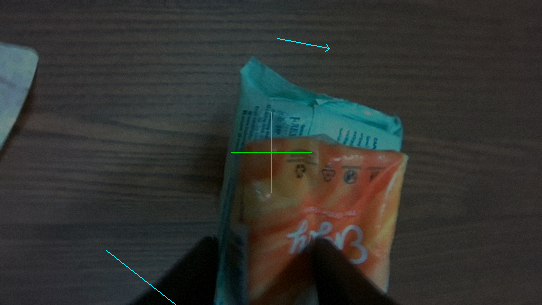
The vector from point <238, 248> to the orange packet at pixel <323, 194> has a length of 0.03 metres.
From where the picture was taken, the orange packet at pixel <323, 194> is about 0.09 metres away.
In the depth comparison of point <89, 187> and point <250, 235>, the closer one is point <250, 235>.
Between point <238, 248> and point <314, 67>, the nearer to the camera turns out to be point <238, 248>.
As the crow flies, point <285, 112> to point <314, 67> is 0.14 metres.
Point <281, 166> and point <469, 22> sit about 0.29 metres from each other.
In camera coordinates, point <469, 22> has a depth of 0.26 metres.
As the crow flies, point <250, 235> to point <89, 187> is 0.16 metres.
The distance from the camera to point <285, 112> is 0.10 metres.
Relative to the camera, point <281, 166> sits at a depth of 0.08 metres.
